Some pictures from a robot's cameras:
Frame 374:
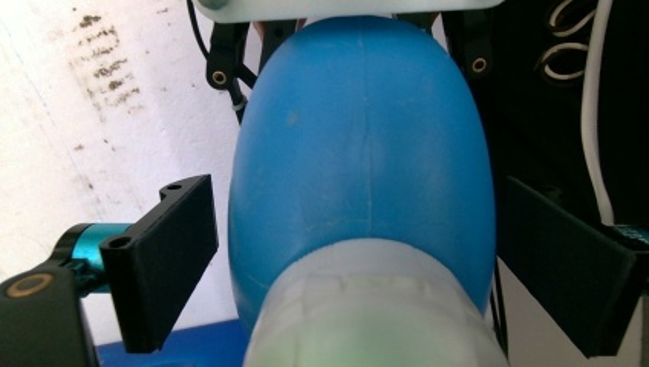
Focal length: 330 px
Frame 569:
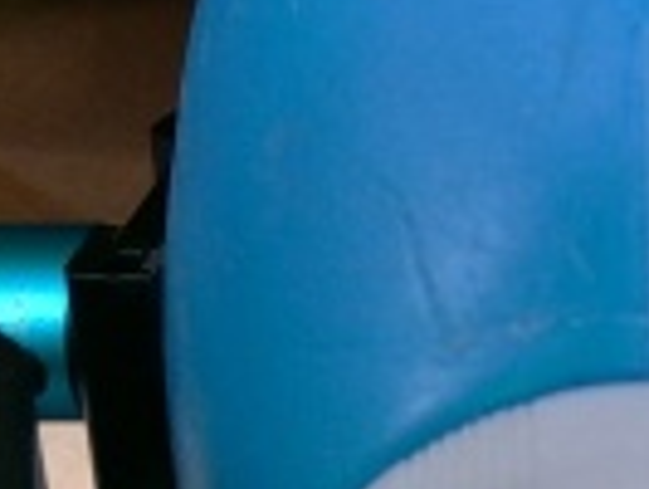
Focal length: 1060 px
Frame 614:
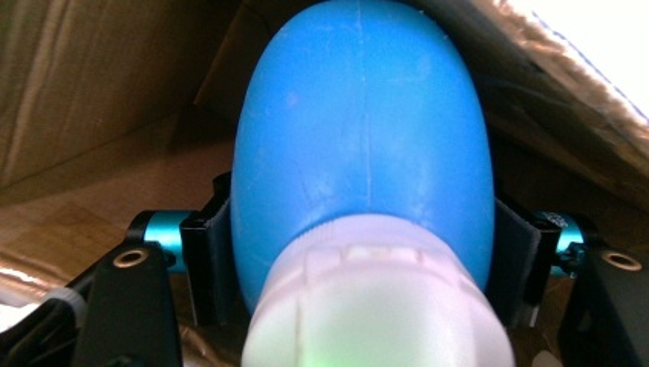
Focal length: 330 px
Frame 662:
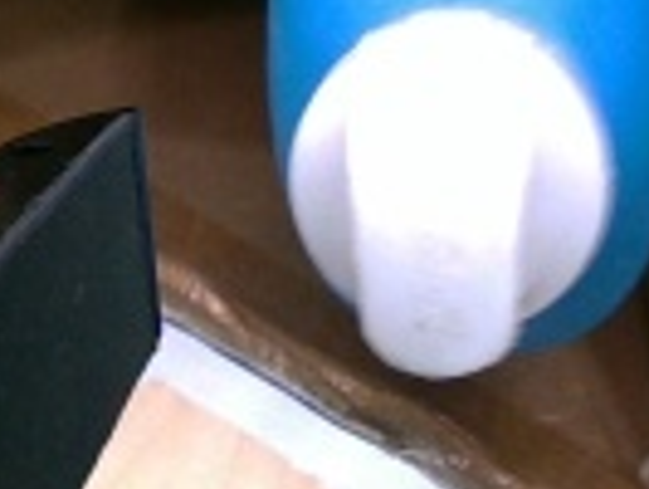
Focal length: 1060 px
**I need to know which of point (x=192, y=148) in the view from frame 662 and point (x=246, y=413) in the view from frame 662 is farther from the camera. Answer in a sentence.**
As for point (x=192, y=148) in the view from frame 662 and point (x=246, y=413) in the view from frame 662, the farther away is point (x=246, y=413) in the view from frame 662.

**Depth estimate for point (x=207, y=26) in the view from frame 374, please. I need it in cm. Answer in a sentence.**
Judging by eye, point (x=207, y=26) in the view from frame 374 is 23.1 centimetres from the camera.

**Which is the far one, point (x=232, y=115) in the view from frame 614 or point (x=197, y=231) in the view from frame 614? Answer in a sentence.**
Comparing point (x=197, y=231) in the view from frame 614 and point (x=232, y=115) in the view from frame 614, the more distant object is point (x=232, y=115) in the view from frame 614.

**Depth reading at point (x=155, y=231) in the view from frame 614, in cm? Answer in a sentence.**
Judging by eye, point (x=155, y=231) in the view from frame 614 is 7.5 centimetres from the camera.

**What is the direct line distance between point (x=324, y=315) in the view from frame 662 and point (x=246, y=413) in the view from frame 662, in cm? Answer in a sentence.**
distance from point (x=324, y=315) in the view from frame 662 to point (x=246, y=413) in the view from frame 662 is roughly 18.2 centimetres

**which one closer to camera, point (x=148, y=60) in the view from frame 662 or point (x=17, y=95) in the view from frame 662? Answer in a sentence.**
Of the two, point (x=148, y=60) in the view from frame 662 and point (x=17, y=95) in the view from frame 662, the one nearest the camera is point (x=17, y=95) in the view from frame 662.

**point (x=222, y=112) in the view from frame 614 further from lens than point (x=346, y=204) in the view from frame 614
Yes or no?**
yes

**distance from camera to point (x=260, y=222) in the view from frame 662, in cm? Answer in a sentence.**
The distance from the camera to point (x=260, y=222) in the view from frame 662 is 19.9 centimetres.

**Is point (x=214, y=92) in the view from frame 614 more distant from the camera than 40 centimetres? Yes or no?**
no

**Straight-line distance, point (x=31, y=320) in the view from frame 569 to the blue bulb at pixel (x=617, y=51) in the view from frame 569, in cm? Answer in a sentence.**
The straight-line distance between point (x=31, y=320) in the view from frame 569 and the blue bulb at pixel (x=617, y=51) in the view from frame 569 is 5.0 centimetres.

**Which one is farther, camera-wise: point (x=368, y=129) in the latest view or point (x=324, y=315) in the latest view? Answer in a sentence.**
Comparing how far point (x=368, y=129) in the latest view and point (x=324, y=315) in the latest view are from the camera, the farther is point (x=324, y=315) in the latest view.

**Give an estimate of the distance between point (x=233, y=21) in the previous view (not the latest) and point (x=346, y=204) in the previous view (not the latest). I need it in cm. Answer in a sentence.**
distance from point (x=233, y=21) in the previous view (not the latest) to point (x=346, y=204) in the previous view (not the latest) is roughly 17.1 centimetres

